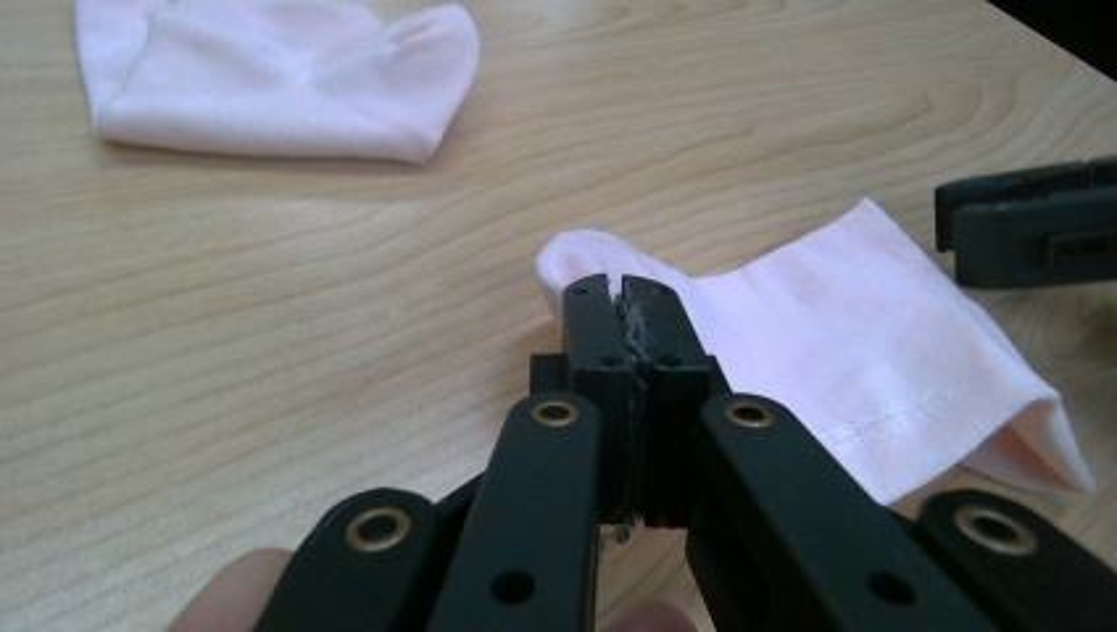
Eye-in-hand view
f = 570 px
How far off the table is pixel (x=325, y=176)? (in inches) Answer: 0.0 inches
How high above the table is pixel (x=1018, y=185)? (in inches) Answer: 1.4 inches
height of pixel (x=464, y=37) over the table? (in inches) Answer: 0.9 inches
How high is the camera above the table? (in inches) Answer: 4.7 inches
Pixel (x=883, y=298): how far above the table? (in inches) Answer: 0.7 inches
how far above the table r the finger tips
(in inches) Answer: 1.2 inches
